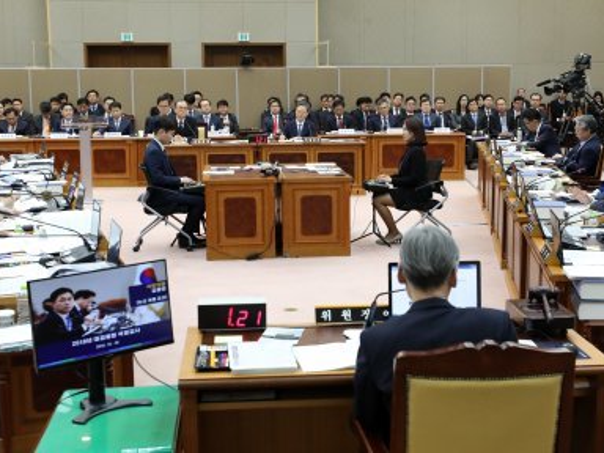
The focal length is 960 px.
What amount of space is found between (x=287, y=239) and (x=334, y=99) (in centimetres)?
671

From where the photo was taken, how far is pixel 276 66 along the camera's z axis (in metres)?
16.2

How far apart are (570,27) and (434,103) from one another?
408cm

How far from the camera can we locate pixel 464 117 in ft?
47.8

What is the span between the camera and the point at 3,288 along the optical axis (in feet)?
12.7

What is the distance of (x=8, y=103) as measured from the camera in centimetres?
1392

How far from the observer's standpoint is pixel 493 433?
7.35 ft

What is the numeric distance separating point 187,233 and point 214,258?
25.1 inches

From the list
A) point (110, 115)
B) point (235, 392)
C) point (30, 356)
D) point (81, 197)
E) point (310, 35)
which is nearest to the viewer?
point (235, 392)

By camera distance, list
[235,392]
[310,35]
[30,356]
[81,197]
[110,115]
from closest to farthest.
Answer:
[235,392] → [30,356] → [81,197] → [110,115] → [310,35]

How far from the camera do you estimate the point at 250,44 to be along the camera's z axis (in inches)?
647

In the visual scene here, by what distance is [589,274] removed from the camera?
3.58 m

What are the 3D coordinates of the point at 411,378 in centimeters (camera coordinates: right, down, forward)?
(25, 35, 219)

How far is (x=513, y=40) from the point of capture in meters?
17.4

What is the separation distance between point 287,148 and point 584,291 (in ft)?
25.4

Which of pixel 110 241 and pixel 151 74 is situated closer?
pixel 110 241

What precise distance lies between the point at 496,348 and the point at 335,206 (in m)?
5.67

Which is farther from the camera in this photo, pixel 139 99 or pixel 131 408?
pixel 139 99

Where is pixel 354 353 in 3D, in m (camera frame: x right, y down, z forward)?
(0.16, 0.38, 2.87)

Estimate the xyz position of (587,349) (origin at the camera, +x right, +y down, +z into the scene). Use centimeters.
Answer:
(85, 37, 283)

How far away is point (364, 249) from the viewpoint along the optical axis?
8.18 metres

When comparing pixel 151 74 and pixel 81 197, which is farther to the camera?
pixel 151 74

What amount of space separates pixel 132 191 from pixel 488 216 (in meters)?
4.91
